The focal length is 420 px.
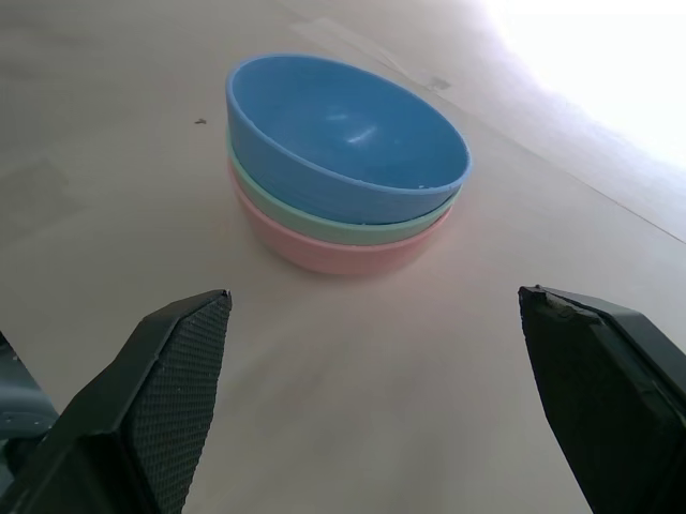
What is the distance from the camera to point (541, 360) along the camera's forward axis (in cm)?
8.8

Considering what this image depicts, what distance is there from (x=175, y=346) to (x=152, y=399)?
0.034ft

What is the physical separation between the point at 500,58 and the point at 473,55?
0.035 meters

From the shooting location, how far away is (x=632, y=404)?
62 millimetres

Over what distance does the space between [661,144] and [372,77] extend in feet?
1.168

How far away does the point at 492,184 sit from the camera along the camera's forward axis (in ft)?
1.143

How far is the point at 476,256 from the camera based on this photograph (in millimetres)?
290

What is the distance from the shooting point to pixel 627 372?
0.063m

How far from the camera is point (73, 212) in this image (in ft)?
0.848

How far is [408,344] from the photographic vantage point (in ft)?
0.776

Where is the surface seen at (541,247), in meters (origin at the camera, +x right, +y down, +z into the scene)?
(0.150, -0.007, 0.310)

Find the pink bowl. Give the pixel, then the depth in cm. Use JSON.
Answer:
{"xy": [323, 256], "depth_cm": 23.6}

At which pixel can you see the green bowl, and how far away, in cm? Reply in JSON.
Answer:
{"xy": [333, 224], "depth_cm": 21.4}

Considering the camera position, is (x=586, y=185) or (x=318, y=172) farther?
(x=586, y=185)

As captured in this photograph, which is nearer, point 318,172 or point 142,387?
point 142,387

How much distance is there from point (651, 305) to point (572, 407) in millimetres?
279

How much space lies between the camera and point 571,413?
76 mm

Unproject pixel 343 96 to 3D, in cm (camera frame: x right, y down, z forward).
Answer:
(0.4, -10.7, 28.2)
